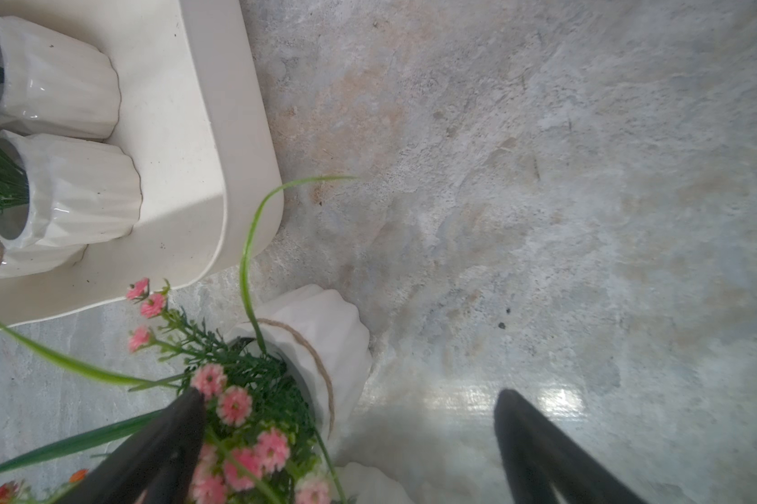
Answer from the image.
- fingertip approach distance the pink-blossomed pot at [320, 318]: 3.4 in
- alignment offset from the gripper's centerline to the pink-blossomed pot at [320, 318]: left 0.9 in, down 1.7 in
